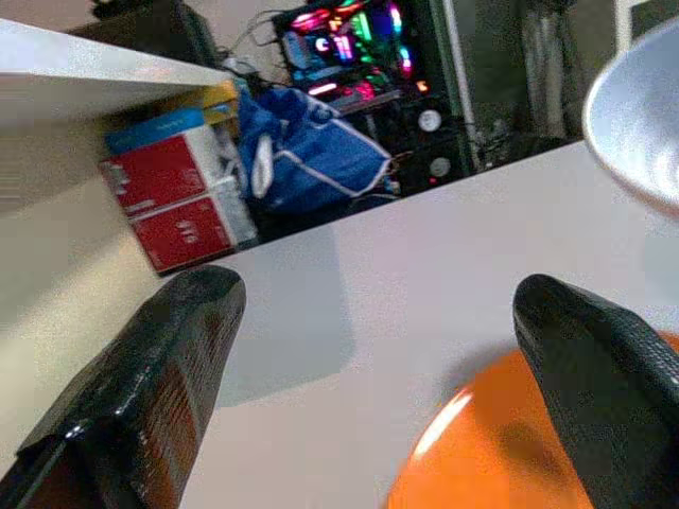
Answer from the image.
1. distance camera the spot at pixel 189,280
0.084 meters.
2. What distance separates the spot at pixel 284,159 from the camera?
0.805 meters.
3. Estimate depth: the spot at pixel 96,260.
0.634 meters.
